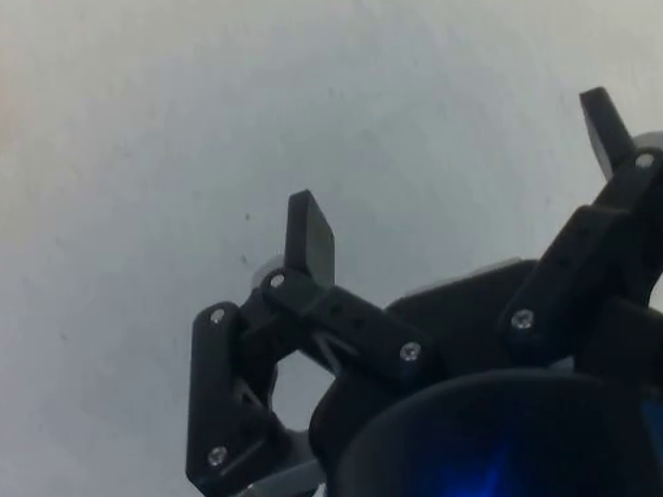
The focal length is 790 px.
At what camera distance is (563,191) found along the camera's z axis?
43.7 cm

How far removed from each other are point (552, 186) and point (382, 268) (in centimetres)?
10.7

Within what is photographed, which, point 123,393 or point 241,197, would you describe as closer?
point 241,197

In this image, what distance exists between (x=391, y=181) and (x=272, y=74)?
0.087m

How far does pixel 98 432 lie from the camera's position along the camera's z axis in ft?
1.772

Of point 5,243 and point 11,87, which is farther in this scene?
point 5,243

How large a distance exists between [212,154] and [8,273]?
0.481ft

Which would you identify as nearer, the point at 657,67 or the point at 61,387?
the point at 657,67

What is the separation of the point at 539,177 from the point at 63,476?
0.387 metres

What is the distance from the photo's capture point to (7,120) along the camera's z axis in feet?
1.357

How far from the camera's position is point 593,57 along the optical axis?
0.395m

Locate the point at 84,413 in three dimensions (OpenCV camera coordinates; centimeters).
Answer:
(-16.4, 10.9, 53.0)

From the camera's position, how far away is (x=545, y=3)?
380mm

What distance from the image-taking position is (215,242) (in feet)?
1.495

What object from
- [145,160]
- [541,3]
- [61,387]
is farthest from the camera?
[61,387]

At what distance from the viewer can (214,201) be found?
1.443ft

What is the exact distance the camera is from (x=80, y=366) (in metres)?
0.507

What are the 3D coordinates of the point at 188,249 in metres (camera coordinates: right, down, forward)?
(-0.082, 0.000, 0.458)

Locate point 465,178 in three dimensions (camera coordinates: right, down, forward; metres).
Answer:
(0.073, -0.038, 0.432)

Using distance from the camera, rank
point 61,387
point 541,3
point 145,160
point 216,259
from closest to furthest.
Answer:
point 541,3
point 145,160
point 216,259
point 61,387

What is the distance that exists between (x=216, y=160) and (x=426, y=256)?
13.3 centimetres

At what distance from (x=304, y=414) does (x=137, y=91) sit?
243mm

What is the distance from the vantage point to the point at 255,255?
0.460 m
